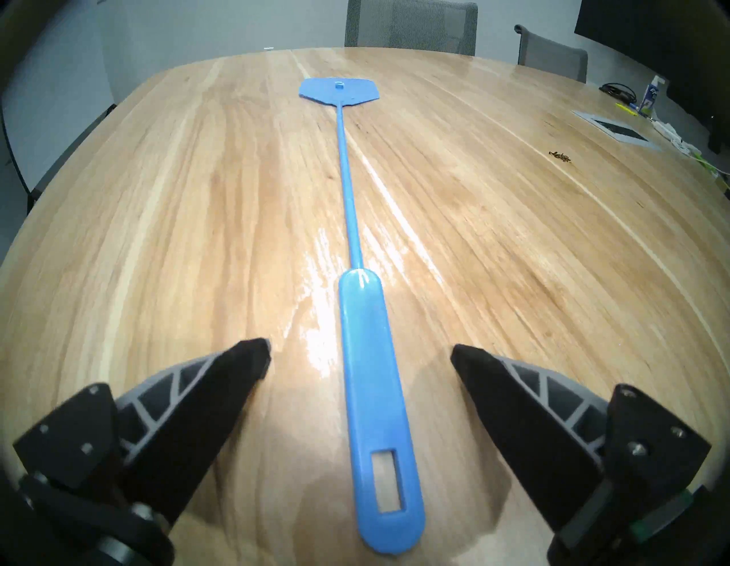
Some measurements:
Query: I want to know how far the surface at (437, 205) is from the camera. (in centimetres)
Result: Around 19.0 centimetres.
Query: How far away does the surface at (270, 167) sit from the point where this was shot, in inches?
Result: Around 8.3 inches.
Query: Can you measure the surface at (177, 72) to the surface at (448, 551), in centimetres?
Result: Around 75.3 centimetres.
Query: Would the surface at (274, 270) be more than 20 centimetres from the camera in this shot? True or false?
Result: False.
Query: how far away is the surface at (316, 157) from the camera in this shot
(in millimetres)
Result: Around 224 millimetres.
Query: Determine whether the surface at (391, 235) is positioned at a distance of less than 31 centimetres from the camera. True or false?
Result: True.
